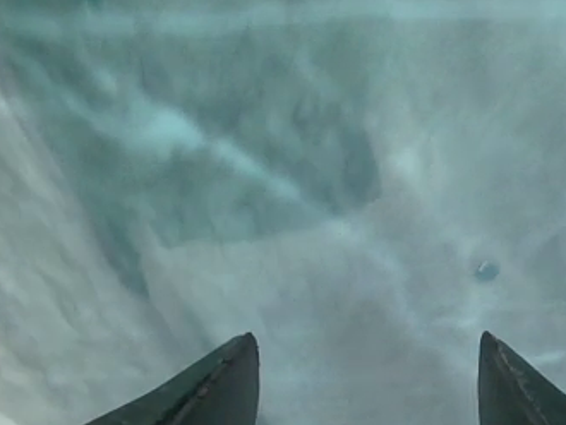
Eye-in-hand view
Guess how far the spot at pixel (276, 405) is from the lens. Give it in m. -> 0.219
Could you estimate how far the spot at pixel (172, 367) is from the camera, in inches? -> 8.3
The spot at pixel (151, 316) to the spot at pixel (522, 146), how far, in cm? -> 12.1
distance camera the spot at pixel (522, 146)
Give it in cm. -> 19.6
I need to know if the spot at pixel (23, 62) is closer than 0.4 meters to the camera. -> Yep
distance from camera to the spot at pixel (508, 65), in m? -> 0.187
